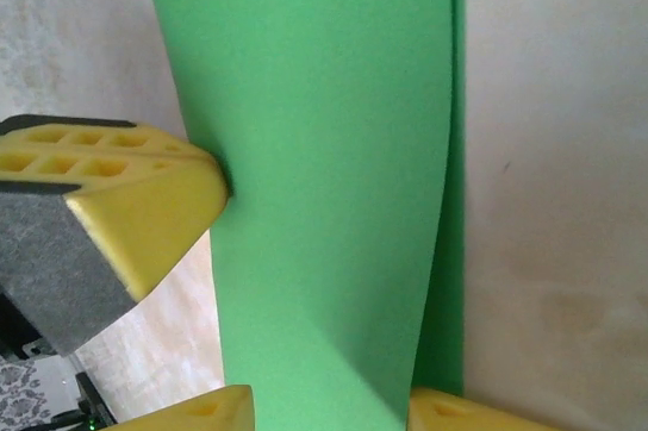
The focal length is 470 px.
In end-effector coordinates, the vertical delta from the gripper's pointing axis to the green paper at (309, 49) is 2.5 inches up.
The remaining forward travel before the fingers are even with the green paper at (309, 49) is 1.4 inches.
